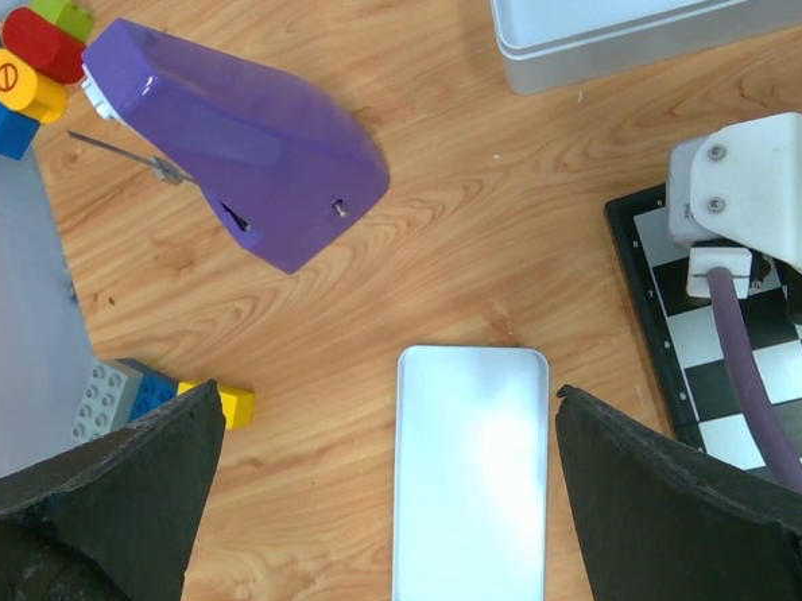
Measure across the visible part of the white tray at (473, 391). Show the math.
Actual span ≈ 10.0 cm
Opposite edges: (395, 491), (545, 496)
Span in the image = √((545 - 395)² + (496 - 491)²) = 150 px
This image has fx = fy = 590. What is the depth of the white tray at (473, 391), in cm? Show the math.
Depth = focal length × actual span / span in the image = 590 × 10.0 / 150 = 39.3 cm
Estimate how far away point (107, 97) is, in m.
0.242
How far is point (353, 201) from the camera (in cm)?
39.5
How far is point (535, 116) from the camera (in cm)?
38.7
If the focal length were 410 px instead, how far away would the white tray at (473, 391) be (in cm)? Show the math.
Depth = focal length × actual span / span in the image = 410 × 10.0 / 150 = 27.3 cm
